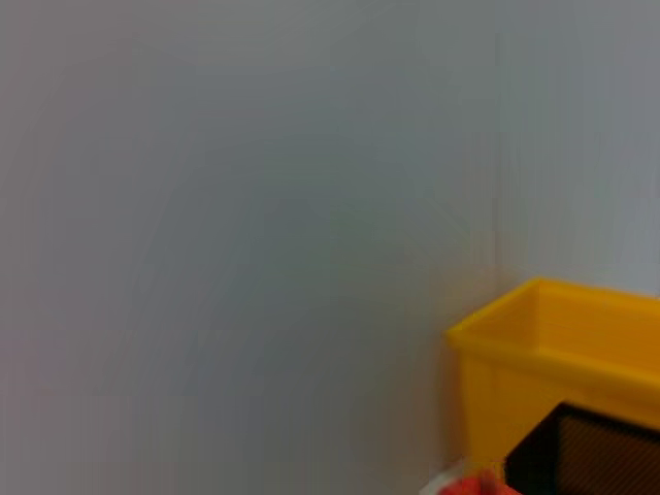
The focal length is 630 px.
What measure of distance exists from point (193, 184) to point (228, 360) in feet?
0.309

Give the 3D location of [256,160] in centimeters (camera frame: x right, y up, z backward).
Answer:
(-3.4, 4.6, -32.5)

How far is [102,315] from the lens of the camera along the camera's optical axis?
10.77 inches

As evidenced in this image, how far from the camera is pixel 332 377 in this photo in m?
0.388

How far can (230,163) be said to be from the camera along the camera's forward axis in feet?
1.028

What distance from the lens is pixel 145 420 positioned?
0.296 metres

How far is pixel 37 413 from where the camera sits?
10.17 inches

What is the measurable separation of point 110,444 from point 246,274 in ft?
0.338

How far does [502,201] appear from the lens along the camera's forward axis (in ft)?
1.706

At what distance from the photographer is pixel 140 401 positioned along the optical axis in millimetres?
293

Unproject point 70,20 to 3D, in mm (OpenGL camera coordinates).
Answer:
(-99, 91, -251)

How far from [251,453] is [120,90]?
0.661ft

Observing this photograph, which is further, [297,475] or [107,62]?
[297,475]

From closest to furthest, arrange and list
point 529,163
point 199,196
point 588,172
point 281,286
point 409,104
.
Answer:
point 199,196 → point 281,286 → point 409,104 → point 529,163 → point 588,172

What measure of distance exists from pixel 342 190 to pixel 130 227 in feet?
0.459

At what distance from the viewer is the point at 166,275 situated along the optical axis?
0.294 m

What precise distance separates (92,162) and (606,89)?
566 mm

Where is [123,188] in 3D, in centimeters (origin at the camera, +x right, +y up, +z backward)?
(-8.6, 2.7, -27.3)

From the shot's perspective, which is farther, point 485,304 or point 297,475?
point 485,304

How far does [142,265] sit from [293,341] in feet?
0.358

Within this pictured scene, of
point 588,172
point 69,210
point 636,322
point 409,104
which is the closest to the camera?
point 69,210

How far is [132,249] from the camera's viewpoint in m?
0.280

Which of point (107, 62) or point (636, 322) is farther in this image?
point (636, 322)
